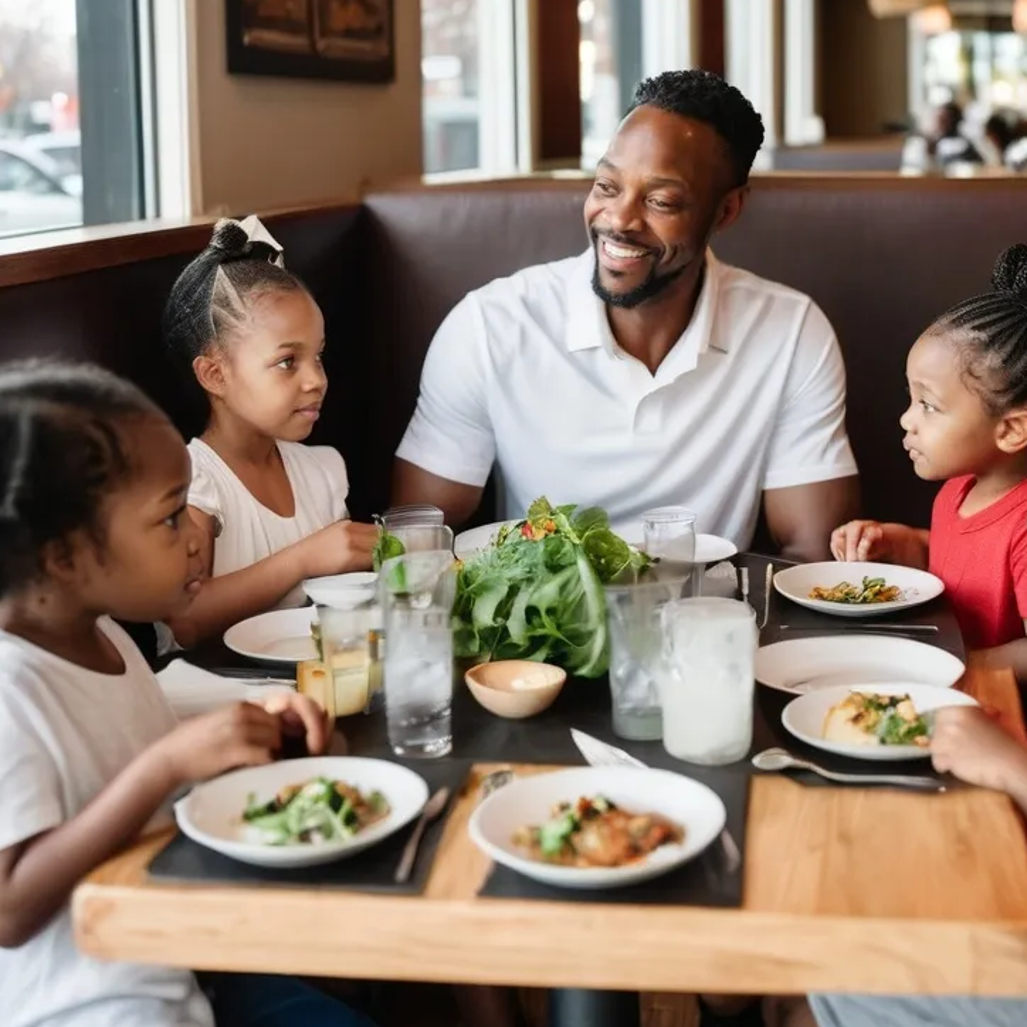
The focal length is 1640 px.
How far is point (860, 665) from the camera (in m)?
1.725
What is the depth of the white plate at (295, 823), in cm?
132.1
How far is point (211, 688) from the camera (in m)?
1.661
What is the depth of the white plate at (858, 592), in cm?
202.1
